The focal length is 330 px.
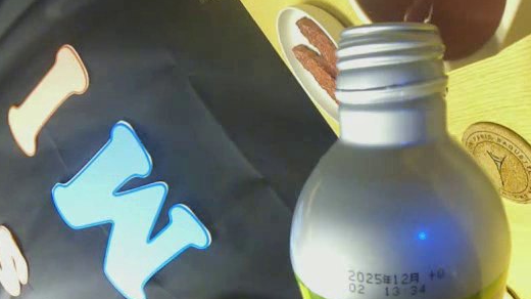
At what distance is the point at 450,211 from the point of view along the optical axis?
0.218 feet

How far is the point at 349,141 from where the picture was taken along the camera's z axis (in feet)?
0.281

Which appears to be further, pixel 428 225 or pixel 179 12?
pixel 179 12

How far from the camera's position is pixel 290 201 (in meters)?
0.697

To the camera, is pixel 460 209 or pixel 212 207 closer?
pixel 460 209

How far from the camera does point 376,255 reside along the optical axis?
0.225 feet

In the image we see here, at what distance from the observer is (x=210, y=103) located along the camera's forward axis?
72.3cm

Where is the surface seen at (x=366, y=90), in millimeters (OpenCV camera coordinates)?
(23, -16, 76)

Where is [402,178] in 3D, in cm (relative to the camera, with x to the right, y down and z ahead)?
(3.1, 0.8, 7.2)

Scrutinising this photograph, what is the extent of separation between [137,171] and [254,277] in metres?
0.369

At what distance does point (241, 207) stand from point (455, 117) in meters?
0.502

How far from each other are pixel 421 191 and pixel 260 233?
655 mm

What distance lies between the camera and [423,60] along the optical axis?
7.2 cm

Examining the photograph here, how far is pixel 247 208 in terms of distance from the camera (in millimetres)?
700

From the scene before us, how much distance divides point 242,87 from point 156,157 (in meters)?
0.248

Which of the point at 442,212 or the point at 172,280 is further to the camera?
the point at 172,280

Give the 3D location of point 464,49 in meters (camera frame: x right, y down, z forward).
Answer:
(0.070, -0.047, 0.106)

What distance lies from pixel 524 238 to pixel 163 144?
2.271ft

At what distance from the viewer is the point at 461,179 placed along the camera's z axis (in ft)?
0.231

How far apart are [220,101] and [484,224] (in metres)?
0.687

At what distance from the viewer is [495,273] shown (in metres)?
0.065
